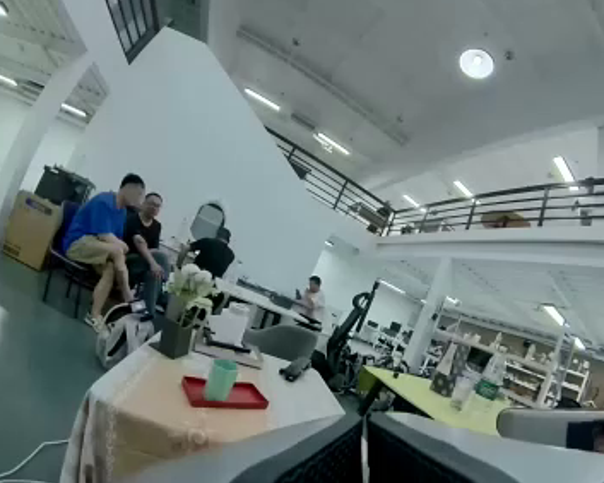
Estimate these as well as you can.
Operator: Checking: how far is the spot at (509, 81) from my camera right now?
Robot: About 324.2cm
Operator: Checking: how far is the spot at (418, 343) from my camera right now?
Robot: About 342.3cm
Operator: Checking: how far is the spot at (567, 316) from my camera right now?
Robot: About 285.2cm
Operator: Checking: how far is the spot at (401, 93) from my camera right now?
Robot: About 487.3cm
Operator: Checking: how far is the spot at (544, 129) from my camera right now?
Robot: About 327.0cm
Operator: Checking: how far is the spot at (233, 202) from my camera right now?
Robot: About 365.1cm
